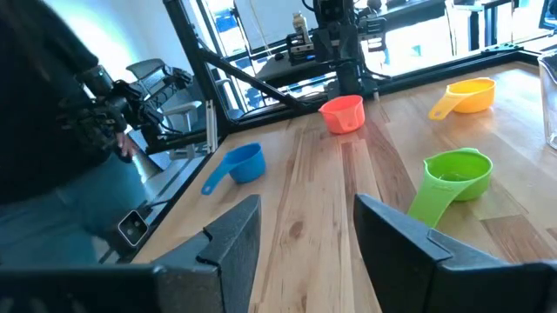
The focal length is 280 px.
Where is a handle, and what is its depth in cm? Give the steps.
Position in the image: (224, 168)
Edge pixels: (202, 193), (228, 164)
Apparent size = √((228 − 202)² + (193 − 164)²) = 39 px
Physical size ≈ 6.7 cm
Distance from the camera = focal length × physical size ÷ apparent size = 280 × 6.7 ÷ 39 = 48.1 cm
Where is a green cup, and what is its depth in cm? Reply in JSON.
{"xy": [457, 173], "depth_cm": 34.0}
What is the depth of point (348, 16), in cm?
51.6
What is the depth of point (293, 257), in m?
0.320
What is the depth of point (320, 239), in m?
0.331
